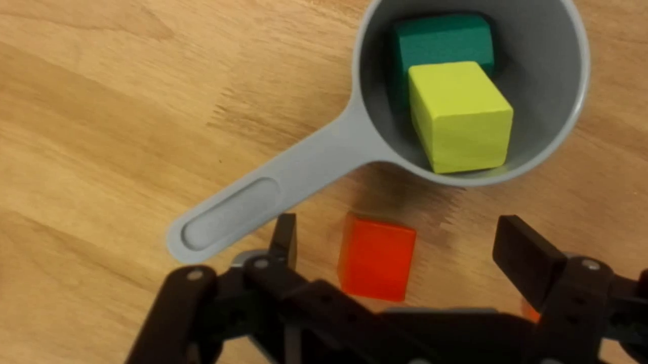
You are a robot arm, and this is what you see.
**camera to the red block located at (378, 261) distance pls
In millimeters, please.**
159 mm

**Depth-wise, the spot at pixel (165, 125) or the spot at pixel (531, 241): which comes first?**
the spot at pixel (531, 241)

**Depth estimate for the spot at pixel (631, 209), please. In millimeters, please.**
197 mm

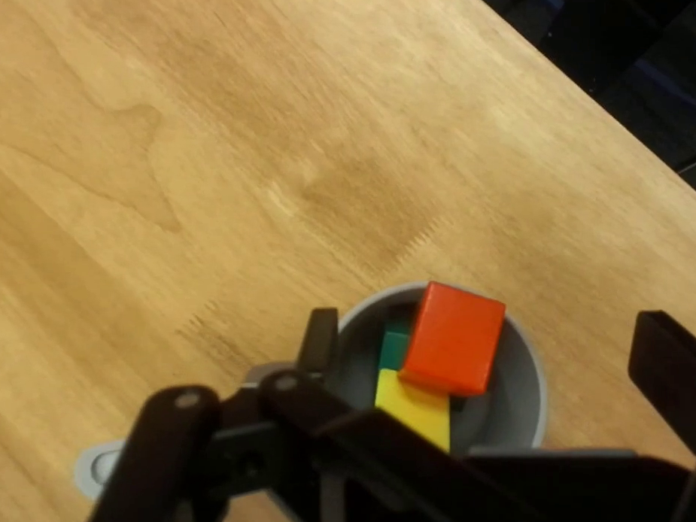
**camera to the red block located at (457, 340) distance pls
In millimeters, please.**
196 mm

**Depth-wise, the green block located at (394, 350) or the spot at pixel (211, 118): which comes first?**
the green block located at (394, 350)

**Depth estimate for the yellow block located at (415, 405), please. In millimeters, please.**
201 mm

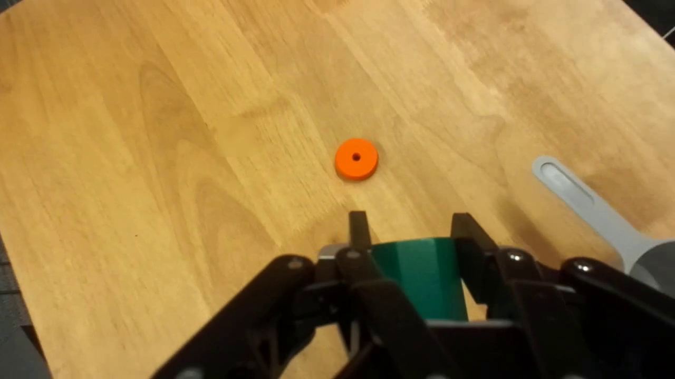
**camera to the spot at pixel (196, 88) distance pls
In millimeters, please.**
376 mm

**Depth-wise, the green block located at (421, 274) or the spot at pixel (411, 75): which comes first?**
the green block located at (421, 274)

**Depth estimate for the spot at pixel (196, 341), please. In millimeters, please.**
87 mm

